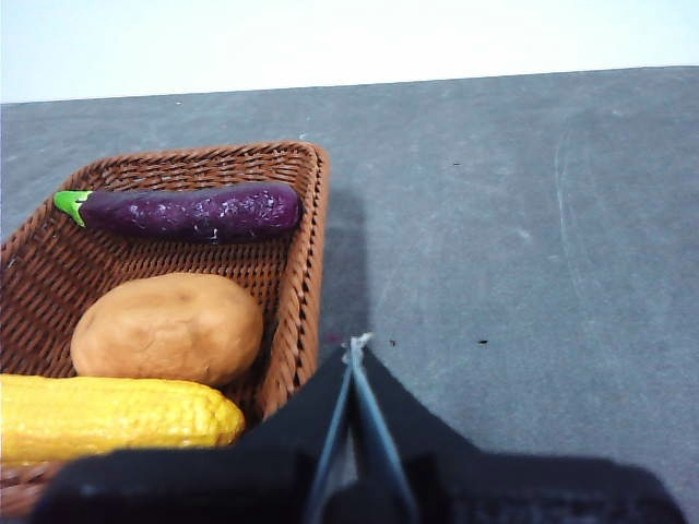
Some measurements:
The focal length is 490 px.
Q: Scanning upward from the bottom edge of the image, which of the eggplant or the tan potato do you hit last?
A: The eggplant
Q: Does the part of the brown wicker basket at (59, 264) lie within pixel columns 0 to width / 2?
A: Yes
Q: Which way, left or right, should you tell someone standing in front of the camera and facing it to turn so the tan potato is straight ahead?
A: Right
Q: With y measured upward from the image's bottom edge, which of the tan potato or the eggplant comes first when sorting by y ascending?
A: The tan potato
